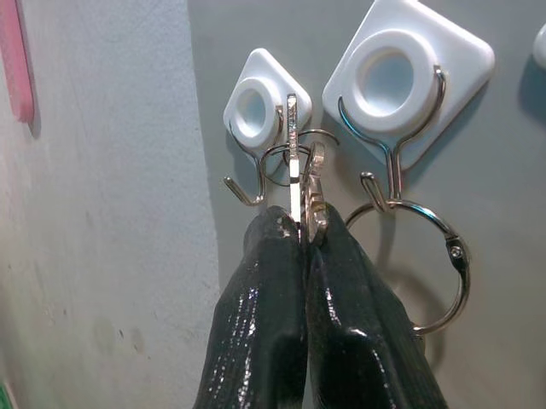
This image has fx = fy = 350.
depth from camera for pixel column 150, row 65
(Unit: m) 0.213 m.
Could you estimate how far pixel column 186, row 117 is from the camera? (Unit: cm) 19.2 cm.
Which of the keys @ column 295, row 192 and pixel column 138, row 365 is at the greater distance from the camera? Pixel column 138, row 365.
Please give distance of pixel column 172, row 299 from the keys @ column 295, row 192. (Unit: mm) 171 mm.
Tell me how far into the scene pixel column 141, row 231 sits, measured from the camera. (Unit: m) 0.257 m.
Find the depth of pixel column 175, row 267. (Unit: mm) 226 mm.
